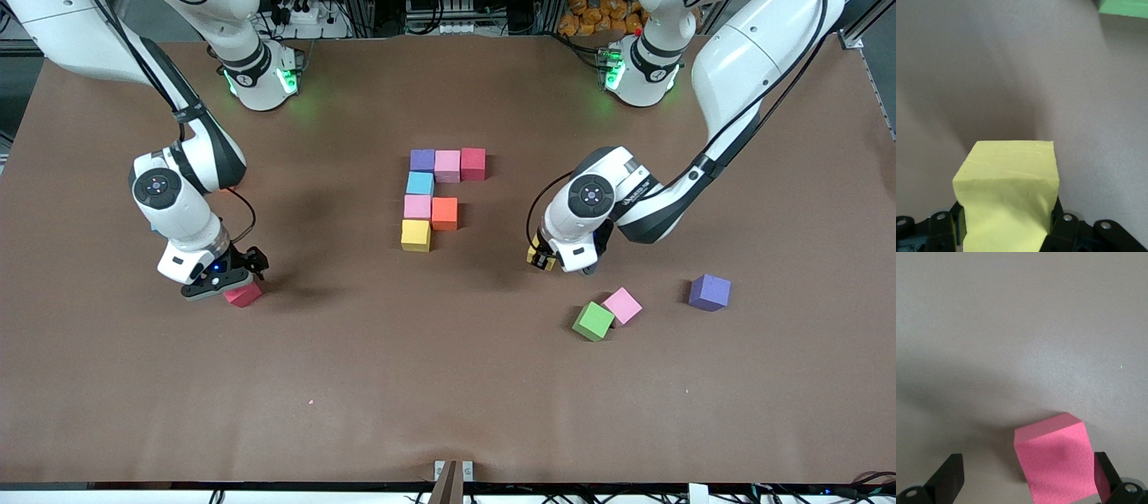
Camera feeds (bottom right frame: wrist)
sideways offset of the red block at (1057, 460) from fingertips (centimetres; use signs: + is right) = +2
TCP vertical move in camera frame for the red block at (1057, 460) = down
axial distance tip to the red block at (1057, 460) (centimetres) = 2
